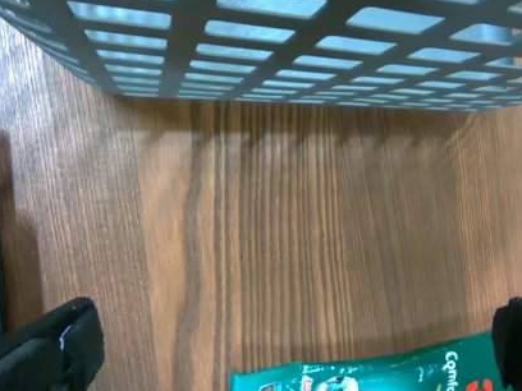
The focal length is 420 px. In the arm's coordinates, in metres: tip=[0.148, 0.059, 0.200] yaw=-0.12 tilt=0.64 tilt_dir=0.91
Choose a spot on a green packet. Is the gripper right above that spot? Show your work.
Green packet: pixel (445, 373)
Spot straight below the gripper: (191, 244)
Gap right in the image ≈ 0.207 m
Gap up in the image ≈ -0.110 m
Image right, in the arm's axes = (cos(yaw), sin(yaw)) = (cos(-0.12), sin(-0.12)) = (0.993, -0.120)
Image up, in the arm's axes = (-sin(yaw), cos(yaw)) = (0.120, 0.993)
Move = gap right × image right + gap up × image up = 0.207 × (0.993, -0.120) + (-0.110) × (0.120, 0.993) = (0.192, -0.134) m
Goal = tip + move = (0.148, 0.059) + (0.192, -0.134) = (0.340, -0.075) m
Length of the move = √(0.192² + (-0.134)²) = 0.234 m
Lined up (within 0.02 m)? 0.234 ≥ 0.02, so no
